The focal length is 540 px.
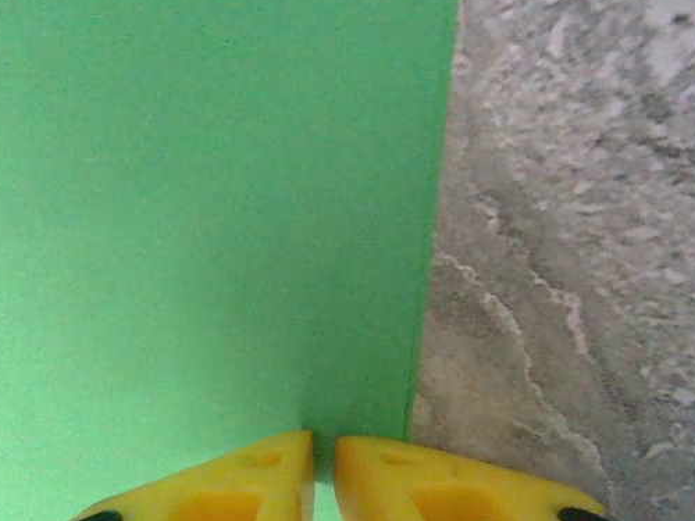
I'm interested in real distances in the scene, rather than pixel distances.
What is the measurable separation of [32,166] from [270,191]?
4.2 centimetres

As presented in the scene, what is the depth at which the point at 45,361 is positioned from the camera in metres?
0.10

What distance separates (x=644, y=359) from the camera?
6.3 centimetres

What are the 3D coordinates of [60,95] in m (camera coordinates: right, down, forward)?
(-0.043, -0.025, 0.079)

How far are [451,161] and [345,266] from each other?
21 mm

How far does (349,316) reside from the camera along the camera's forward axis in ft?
0.26

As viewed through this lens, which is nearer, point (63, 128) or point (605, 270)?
point (605, 270)

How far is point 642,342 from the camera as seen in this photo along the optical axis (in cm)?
6.2

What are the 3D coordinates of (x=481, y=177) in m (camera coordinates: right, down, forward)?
(0.015, -0.010, 0.062)

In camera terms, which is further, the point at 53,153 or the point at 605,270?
the point at 53,153

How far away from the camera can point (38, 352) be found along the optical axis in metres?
0.10

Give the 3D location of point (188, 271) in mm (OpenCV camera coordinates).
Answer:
(-25, 2, 84)

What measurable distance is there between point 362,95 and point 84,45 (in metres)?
0.04

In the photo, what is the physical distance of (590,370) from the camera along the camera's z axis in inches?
2.60

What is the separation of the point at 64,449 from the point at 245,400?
50 millimetres

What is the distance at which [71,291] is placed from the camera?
0.09m

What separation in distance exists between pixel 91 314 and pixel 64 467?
0.04 meters

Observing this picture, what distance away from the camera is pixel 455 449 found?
8.0cm

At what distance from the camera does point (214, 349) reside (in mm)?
89

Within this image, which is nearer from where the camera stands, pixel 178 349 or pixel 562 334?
pixel 562 334
